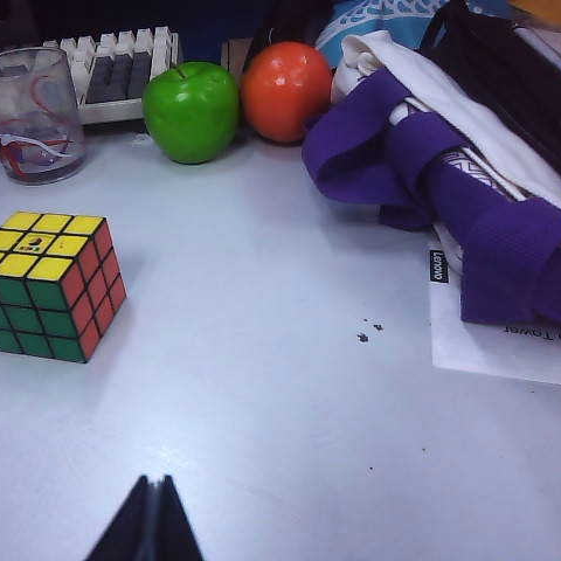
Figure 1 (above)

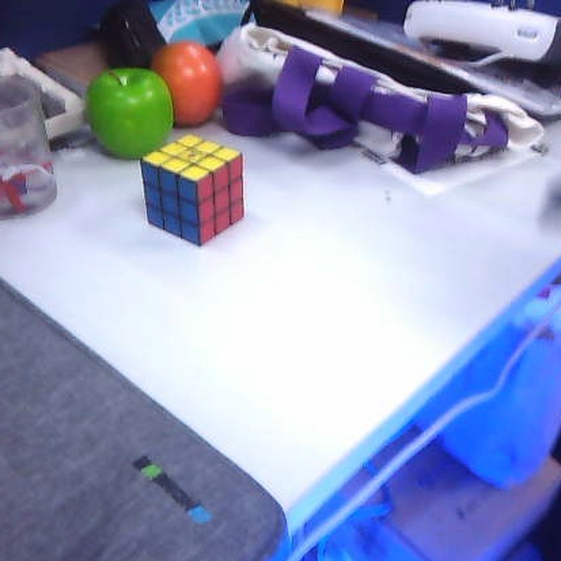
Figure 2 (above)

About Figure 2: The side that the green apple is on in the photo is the left.
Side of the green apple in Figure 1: left.
